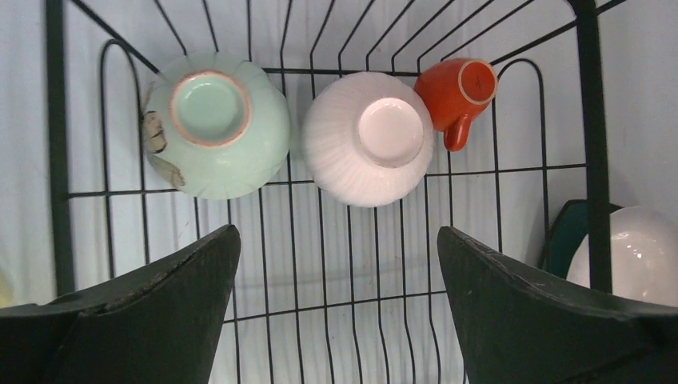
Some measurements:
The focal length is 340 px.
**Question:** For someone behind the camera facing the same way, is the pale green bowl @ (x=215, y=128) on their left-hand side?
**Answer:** yes

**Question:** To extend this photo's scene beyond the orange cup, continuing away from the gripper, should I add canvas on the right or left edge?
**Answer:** right

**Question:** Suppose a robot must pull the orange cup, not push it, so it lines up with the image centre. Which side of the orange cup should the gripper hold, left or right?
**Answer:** left

